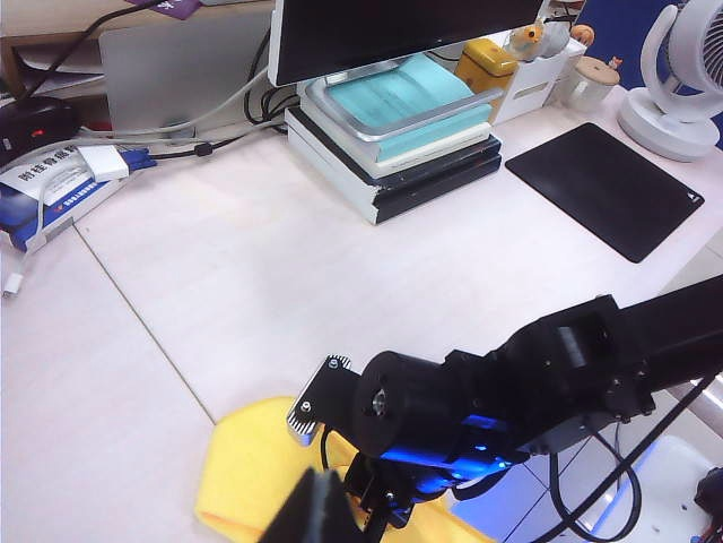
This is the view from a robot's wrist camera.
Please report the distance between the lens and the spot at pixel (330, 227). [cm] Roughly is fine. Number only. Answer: 69
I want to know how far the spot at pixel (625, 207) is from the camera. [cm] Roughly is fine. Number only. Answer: 89
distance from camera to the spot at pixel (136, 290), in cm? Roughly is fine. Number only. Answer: 56
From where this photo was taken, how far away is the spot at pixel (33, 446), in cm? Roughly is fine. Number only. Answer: 43
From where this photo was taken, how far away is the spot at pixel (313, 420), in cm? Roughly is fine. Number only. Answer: 38
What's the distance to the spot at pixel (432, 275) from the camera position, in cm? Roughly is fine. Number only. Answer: 68
